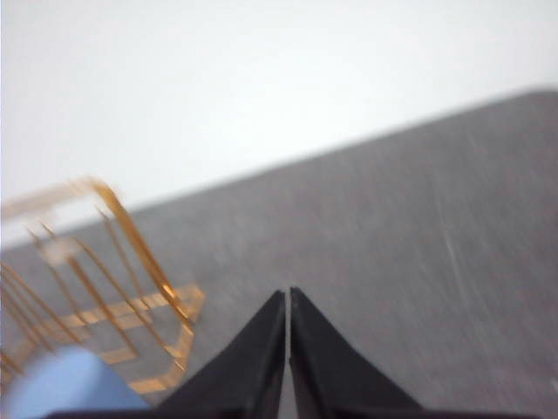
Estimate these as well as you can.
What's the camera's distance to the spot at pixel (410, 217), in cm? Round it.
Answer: approximately 45 centimetres
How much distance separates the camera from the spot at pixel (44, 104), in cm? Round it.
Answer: approximately 70 centimetres
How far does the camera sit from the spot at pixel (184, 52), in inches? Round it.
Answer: approximately 26 inches
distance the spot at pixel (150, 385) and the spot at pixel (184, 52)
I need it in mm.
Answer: approximately 517 millimetres
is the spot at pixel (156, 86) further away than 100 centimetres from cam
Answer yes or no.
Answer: no
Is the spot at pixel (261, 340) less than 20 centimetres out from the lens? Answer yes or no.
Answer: yes
